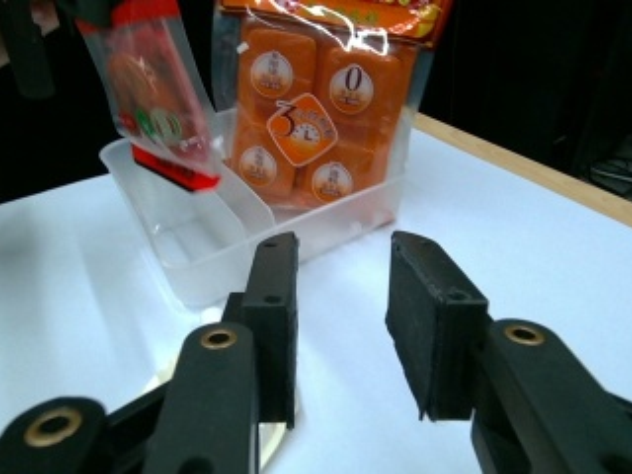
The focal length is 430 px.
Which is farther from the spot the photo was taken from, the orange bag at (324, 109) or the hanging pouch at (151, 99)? The orange bag.
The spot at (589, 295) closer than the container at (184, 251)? Yes.
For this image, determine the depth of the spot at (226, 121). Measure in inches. 15.3 in.
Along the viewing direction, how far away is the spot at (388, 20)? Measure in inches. 13.1 in.
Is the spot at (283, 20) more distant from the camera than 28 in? No.
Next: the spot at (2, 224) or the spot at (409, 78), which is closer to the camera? The spot at (409, 78).
